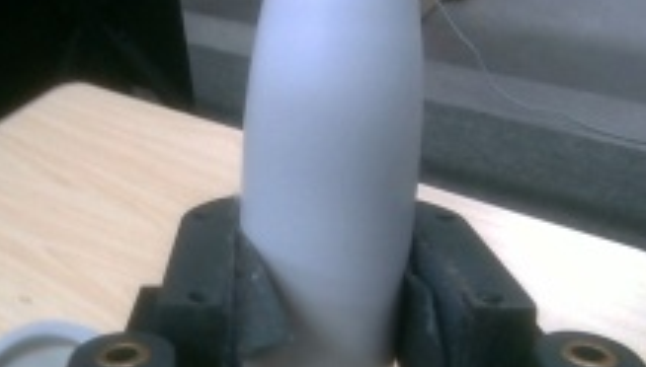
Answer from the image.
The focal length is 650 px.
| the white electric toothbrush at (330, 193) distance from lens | 8.4 cm |
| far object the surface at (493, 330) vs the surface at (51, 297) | The surface at (51, 297) |
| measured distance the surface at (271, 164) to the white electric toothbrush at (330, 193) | 0.9 cm |
